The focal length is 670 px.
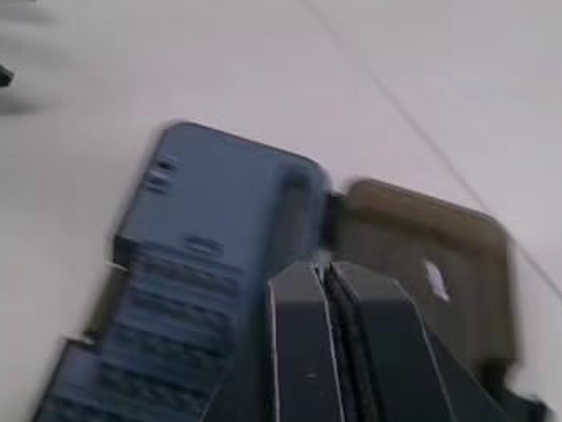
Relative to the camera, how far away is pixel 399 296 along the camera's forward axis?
77 mm

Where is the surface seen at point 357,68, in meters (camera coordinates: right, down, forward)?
(0.046, -0.086, 0.411)

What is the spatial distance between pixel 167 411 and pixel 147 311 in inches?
1.56

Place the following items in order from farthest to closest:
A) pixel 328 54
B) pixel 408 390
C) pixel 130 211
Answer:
pixel 328 54 > pixel 130 211 > pixel 408 390

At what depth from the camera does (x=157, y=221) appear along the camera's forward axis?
264mm

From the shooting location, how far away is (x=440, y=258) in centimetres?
30.6

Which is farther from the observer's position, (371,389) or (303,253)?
(303,253)

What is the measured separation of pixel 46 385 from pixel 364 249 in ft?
0.495

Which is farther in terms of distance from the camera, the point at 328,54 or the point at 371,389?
the point at 328,54

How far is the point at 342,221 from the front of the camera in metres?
0.306

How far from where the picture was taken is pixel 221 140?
0.306 m

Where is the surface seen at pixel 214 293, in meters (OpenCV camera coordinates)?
(-0.025, 0.031, 0.245)

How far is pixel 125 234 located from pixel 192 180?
4.3 centimetres

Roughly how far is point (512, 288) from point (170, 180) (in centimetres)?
16.1

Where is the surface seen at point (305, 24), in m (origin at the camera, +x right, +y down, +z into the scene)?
(0.015, -0.118, 0.430)

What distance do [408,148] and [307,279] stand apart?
29.4 centimetres

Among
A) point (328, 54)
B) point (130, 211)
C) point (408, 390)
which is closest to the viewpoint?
point (408, 390)

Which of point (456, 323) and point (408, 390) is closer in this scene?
point (408, 390)

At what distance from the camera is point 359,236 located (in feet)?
0.996

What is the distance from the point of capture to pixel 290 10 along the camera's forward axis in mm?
438

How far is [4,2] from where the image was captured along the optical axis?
1.171 ft

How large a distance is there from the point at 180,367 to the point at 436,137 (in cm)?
22.2

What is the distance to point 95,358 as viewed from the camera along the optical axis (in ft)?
0.707
